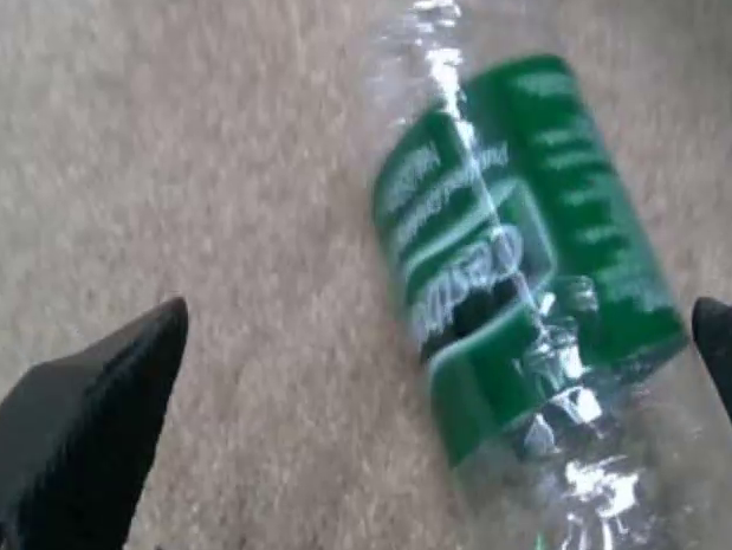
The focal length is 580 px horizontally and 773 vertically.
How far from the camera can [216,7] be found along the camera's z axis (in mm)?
236

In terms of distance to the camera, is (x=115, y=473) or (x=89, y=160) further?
(x=89, y=160)

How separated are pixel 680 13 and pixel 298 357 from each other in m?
0.165

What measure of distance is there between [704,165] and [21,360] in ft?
0.769

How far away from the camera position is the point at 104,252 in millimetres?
207

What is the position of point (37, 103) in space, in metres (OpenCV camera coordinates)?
(-0.127, -0.050, 0.229)

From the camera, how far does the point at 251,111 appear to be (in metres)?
0.219

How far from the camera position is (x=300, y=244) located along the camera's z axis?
7.92 inches

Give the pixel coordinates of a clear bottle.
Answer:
(529, 276)

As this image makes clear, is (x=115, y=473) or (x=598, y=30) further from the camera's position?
(x=598, y=30)

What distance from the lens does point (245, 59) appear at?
0.745 ft

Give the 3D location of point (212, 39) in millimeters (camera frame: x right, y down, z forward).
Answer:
(-60, -69, 231)

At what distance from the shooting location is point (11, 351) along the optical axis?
19.9cm

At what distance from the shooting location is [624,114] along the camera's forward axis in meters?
0.198

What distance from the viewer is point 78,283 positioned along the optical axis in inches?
8.05

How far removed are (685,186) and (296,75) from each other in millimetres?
141

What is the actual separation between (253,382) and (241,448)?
0.65 inches
